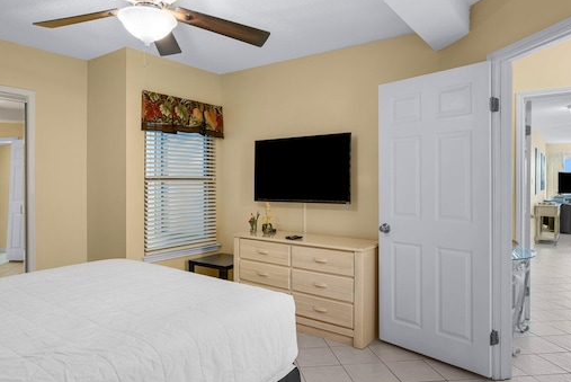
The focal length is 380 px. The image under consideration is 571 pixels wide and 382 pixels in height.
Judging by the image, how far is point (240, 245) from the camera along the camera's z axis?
3.90 metres

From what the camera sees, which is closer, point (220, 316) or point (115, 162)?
point (220, 316)

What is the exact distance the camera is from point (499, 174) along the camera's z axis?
103 inches

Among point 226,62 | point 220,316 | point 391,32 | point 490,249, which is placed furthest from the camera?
point 226,62

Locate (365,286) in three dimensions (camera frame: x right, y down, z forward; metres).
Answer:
(0.65, 0.78, 3.22)

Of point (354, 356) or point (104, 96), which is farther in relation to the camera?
point (104, 96)

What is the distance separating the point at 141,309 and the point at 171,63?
10.1 feet

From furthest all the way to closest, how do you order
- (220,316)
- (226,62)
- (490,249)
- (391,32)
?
(226,62), (391,32), (490,249), (220,316)

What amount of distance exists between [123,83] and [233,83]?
1.37 m

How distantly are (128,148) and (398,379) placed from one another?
3012 millimetres

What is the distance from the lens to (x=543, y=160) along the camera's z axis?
1074 centimetres

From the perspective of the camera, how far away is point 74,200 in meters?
3.93

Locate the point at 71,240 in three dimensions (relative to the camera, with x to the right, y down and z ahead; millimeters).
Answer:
(-2214, 510, 3901)

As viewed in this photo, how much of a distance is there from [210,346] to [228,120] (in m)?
3.49

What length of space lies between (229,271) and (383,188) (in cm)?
203

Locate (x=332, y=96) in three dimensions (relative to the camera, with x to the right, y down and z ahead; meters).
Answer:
(0.47, -0.96, 3.88)

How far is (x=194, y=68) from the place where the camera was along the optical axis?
171 inches

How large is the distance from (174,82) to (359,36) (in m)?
2.00

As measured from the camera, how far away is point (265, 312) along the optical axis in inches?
72.6

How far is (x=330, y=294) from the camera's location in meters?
3.31

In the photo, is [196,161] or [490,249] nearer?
[490,249]

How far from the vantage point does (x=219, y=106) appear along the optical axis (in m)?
4.67

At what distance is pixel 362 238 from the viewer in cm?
371
